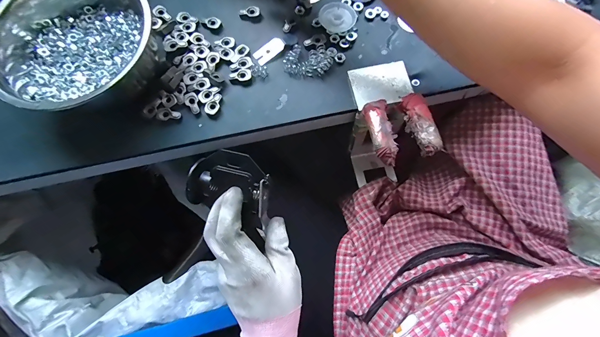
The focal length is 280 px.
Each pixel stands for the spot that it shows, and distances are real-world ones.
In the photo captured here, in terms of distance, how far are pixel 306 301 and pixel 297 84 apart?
0.327 meters

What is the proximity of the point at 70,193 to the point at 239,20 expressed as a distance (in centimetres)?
49.0

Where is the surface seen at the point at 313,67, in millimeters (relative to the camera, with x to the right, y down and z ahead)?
(17, -130, 357)

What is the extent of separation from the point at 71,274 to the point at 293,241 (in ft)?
1.245

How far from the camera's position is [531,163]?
388mm

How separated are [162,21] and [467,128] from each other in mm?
467

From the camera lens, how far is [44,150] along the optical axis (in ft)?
1.130

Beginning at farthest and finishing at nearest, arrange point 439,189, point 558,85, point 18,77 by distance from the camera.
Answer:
1. point 439,189
2. point 18,77
3. point 558,85

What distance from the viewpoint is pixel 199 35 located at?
37.8 centimetres

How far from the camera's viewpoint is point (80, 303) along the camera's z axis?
0.427 metres

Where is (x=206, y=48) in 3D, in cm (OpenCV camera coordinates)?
(-12.6, -16.2, 37.2)

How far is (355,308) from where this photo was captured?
0.359m

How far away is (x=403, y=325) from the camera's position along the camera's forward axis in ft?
0.821

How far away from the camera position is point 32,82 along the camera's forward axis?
316 millimetres

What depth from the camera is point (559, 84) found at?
226 mm

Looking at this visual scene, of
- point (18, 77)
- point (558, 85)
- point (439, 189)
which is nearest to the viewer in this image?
point (558, 85)

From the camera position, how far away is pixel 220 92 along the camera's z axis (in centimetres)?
35.8

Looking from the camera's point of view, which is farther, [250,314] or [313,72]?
[313,72]

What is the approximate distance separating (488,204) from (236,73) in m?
0.399

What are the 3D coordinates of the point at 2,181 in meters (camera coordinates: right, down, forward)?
(-0.354, 0.016, 0.330)

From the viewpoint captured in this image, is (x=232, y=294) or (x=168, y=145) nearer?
(x=232, y=294)

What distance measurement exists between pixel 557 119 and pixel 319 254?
34.7cm

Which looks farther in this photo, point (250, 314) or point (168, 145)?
point (168, 145)
